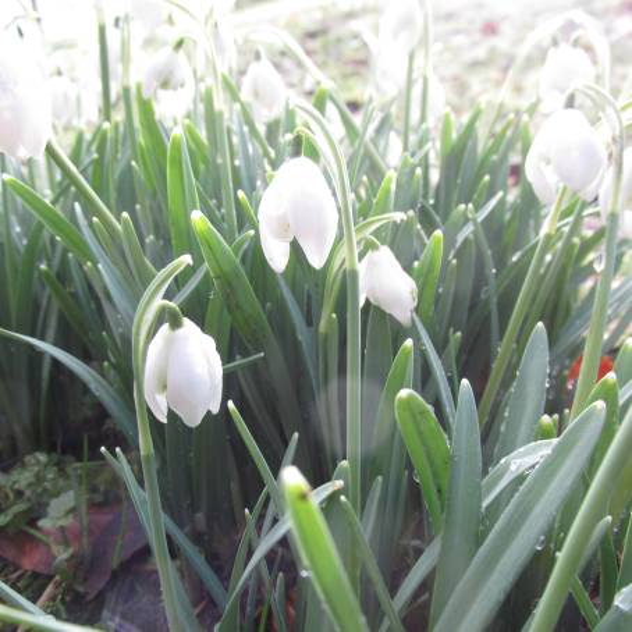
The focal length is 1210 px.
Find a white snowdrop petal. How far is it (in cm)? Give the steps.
Location: (188, 375)
Opposite edges: (185, 319), (192, 426)
Size in the image = √((192 - 185)² + (426 - 319)²) = 107 px
Physical size ≈ 2.1 cm
Distance from the camera = focal length · physical size / size in the image = 1210 · 2.1 / 107 = 23.7 cm
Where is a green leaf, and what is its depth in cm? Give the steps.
Location: (461, 503)
Opposite edges: (436, 620), (469, 386)
Size in the image = √((469 - 436)² + (620 - 386)²) = 236 px
Physical size ≈ 4.9 cm
Distance from the camera = focal length · physical size / size in the image = 1210 · 4.9 / 236 = 25.1 cm
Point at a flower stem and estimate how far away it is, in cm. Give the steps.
Location: (609, 255)
Opposite edges: (575, 416), (614, 102)
Size in the image = √((614 - 575)² + (416 - 102)²) = 316 px
Physical size ≈ 7.1 cm
Distance from the camera = focal length · physical size / size in the image = 1210 · 7.1 / 316 = 27.2 cm
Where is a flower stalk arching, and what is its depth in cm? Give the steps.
Location: (351, 301)
Opposite edges: (318, 112), (359, 507)
Size in the image = √((359 - 318)² + (507 - 112)²) = 397 px
Physical size ≈ 8.1 cm
Distance from the camera = focal length · physical size / size in the image = 1210 · 8.1 / 397 = 24.7 cm
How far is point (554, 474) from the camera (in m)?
0.235
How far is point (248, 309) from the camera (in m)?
0.308
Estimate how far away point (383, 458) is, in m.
0.289
